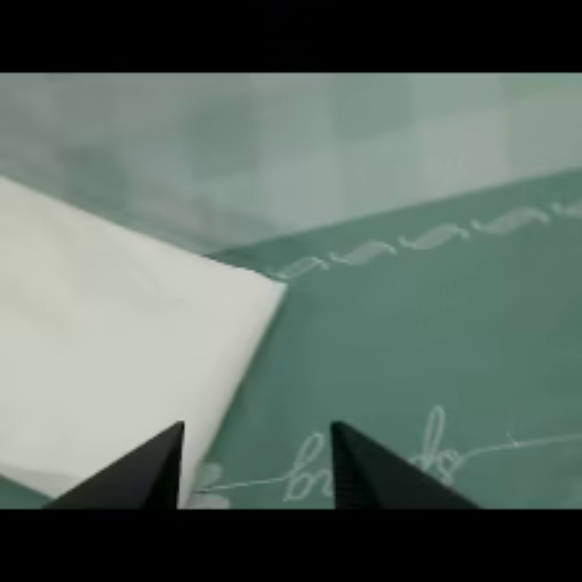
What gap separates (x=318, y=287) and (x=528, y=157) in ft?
0.404

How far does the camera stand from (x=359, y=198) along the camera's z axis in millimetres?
322

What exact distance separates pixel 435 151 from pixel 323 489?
0.199 meters

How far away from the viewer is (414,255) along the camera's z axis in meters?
0.316

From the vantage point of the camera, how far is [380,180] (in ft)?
1.042

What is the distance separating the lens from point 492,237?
30.4 cm

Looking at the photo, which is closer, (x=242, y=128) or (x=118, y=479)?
(x=118, y=479)

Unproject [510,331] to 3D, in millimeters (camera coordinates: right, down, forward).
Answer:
(133, 4, 308)

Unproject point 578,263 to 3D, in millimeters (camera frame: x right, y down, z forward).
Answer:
(160, -29, 294)

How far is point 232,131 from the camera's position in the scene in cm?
33.8

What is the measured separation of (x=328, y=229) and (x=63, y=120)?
176 mm

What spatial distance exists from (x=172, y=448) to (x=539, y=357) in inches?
8.59

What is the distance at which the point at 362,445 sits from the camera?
0.173 m

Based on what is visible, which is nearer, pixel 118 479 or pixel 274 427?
pixel 118 479

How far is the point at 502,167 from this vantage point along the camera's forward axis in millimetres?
299

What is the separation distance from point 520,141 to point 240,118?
14.7cm

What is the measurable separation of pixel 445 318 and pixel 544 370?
55 mm

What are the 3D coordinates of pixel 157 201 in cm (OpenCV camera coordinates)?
(-5.7, -7.3, 35.5)

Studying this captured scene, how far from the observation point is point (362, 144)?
318mm

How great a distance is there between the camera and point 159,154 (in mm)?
351

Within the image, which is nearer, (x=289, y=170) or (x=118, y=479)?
(x=118, y=479)
